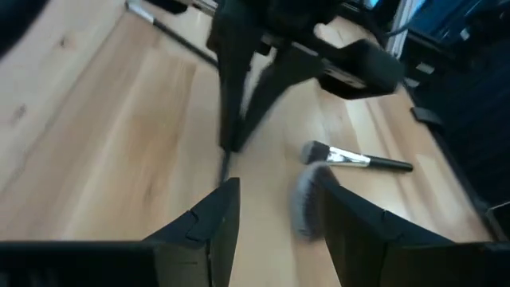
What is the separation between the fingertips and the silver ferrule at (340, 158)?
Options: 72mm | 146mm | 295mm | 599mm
146mm
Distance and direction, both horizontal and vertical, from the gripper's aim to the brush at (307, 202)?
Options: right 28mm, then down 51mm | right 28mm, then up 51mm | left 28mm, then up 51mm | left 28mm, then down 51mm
right 28mm, then down 51mm
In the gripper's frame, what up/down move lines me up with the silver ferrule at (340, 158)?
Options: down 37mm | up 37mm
down 37mm
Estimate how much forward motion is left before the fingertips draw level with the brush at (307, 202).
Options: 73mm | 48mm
73mm
